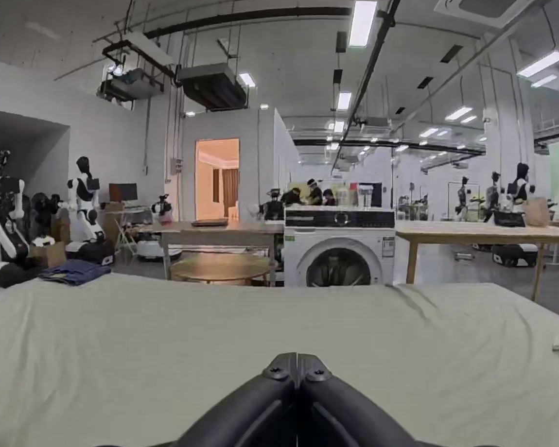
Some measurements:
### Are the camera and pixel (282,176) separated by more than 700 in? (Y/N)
N.

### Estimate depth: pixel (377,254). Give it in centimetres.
137.8

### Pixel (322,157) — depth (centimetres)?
812.4

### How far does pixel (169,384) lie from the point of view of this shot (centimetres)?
41.5

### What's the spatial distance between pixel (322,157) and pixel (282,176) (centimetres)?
162.7

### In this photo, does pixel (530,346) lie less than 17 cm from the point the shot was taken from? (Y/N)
N.

